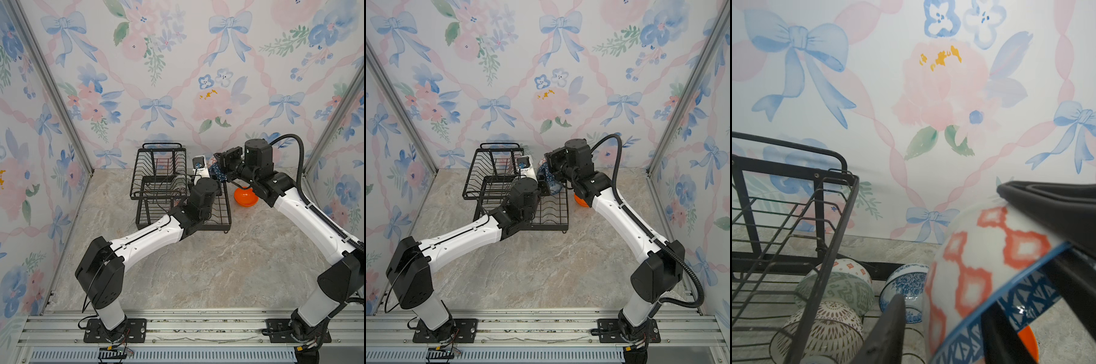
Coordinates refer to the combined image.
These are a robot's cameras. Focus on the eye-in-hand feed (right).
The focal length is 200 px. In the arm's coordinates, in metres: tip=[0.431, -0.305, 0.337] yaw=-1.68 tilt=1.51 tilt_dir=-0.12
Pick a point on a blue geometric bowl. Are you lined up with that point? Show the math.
Blue geometric bowl: at (974, 267)
Where the gripper would land, going straight down: (941, 305)
Error right in the picture ≈ 0.004 m
Error up in the picture ≈ -0.004 m
Picture right, in the arm's axes = (cos(yaw), sin(yaw)) = (cos(-1.68), sin(-1.68)) = (-0.109, -0.994)
Picture up, in the arm's axes = (-sin(yaw), cos(yaw)) = (0.994, -0.109)
Move = error right × picture right + error up × picture up = 0.004 × (-0.109, -0.994) + (-0.004) × (0.994, -0.109) = (-0.004, -0.004) m
Goal = tip + move = (0.431, -0.305) + (-0.004, -0.004) = (0.427, -0.309) m
Length of the move = √((-0.004)² + (-0.004)²) = 0.006 m
Lined up (within 0.02 m)? 0.006 < 0.02, so yes
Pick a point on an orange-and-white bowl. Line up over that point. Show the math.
Orange-and-white bowl: at (848, 267)
Where the gripper would land, going straight down: (941, 305)
Error right in the picture ≈ -0.091 m
Error up in the picture ≈ 0.161 m
Picture right, in the arm's axes = (cos(yaw), sin(yaw)) = (cos(-1.68), sin(-1.68)) = (-0.109, -0.994)
Picture up, in the arm's axes = (-sin(yaw), cos(yaw)) = (0.994, -0.109)
Move = error right × picture right + error up × picture up = -0.091 × (-0.109, -0.994) + 0.161 × (0.994, -0.109) = (0.170, 0.073) m
Goal = tip + move = (0.431, -0.305) + (0.170, 0.073) = (0.601, -0.232) m
Length of the move = √(0.170² + 0.073²) = 0.185 m
Lined up before moving (within 0.02 m)? 0.185 ≥ 0.02, so no
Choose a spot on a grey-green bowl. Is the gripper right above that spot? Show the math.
Grey-green bowl: at (842, 290)
Where the gripper would land, going straight down: (941, 305)
Error right in the picture ≈ -0.091 m
Error up in the picture ≈ 0.138 m
Picture right, in the arm's axes = (cos(yaw), sin(yaw)) = (cos(-1.68), sin(-1.68)) = (-0.109, -0.994)
Picture up, in the arm's axes = (-sin(yaw), cos(yaw)) = (0.994, -0.109)
Move = error right × picture right + error up × picture up = -0.091 × (-0.109, -0.994) + 0.138 × (0.994, -0.109) = (0.147, 0.075) m
Goal = tip + move = (0.431, -0.305) + (0.147, 0.075) = (0.578, -0.230) m
Length of the move = √(0.147² + 0.075²) = 0.165 m
Lined up (within 0.02 m)? 0.165 ≥ 0.02, so no
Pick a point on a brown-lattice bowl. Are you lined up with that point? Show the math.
Brown-lattice bowl: at (827, 328)
Where the gripper would land, going straight down: (941, 305)
Error right in the picture ≈ -0.088 m
Error up in the picture ≈ 0.083 m, after correcting for the viewing angle (in raw pixels, the point is below the landing spot)
Picture right, in the arm's axes = (cos(yaw), sin(yaw)) = (cos(-1.68), sin(-1.68)) = (-0.109, -0.994)
Picture up, in the arm's axes = (-sin(yaw), cos(yaw)) = (0.994, -0.109)
Move = error right × picture right + error up × picture up = -0.088 × (-0.109, -0.994) + 0.083 × (0.994, -0.109) = (0.092, 0.078) m
Goal = tip + move = (0.431, -0.305) + (0.092, 0.078) = (0.523, -0.227) m
Length of the move = √(0.092² + 0.078²) = 0.121 m
Lined up (within 0.02 m)? 0.121 ≥ 0.02, so no
